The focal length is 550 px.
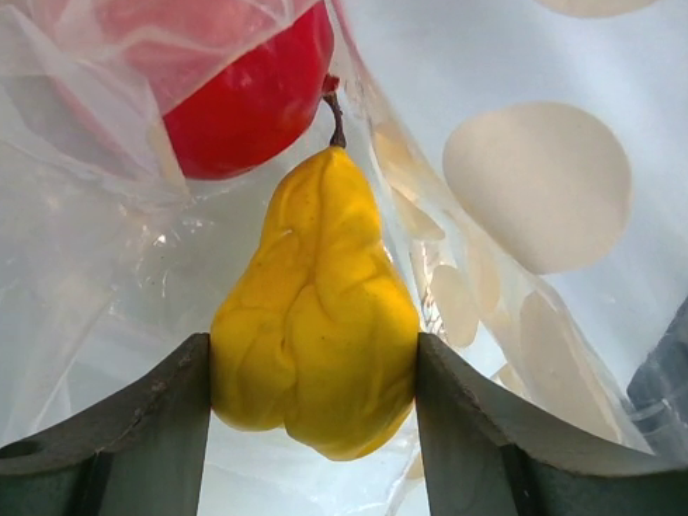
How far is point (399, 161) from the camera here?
0.225 metres

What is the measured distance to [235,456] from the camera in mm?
201

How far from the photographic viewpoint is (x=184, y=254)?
18.8 centimetres

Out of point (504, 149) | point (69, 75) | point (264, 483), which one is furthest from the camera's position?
point (504, 149)

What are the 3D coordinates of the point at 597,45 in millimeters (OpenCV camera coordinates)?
(119, -100, 265)

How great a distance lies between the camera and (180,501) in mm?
100

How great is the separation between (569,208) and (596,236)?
0.024 metres

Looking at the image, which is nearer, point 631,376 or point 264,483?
point 264,483

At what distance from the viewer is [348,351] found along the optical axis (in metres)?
0.126

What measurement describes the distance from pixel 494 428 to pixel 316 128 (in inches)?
5.47

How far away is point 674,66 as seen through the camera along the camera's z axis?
28.8cm

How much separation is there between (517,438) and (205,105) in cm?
12.8

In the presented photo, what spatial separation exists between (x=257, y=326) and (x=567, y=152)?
0.632 ft

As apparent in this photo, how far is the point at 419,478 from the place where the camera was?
237 mm

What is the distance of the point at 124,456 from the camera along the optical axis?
0.072 m

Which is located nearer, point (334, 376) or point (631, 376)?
point (334, 376)

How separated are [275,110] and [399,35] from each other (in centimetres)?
8.2

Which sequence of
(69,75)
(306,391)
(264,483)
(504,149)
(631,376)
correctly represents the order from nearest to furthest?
(306,391)
(69,75)
(264,483)
(504,149)
(631,376)

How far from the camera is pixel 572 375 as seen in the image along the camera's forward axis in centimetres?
27.1

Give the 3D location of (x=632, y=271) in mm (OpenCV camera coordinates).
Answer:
(149, 7, 286)

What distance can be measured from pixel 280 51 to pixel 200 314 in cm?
9.1

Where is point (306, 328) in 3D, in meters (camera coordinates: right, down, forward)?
(-0.009, 0.016, 0.127)

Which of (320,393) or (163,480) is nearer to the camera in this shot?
(163,480)
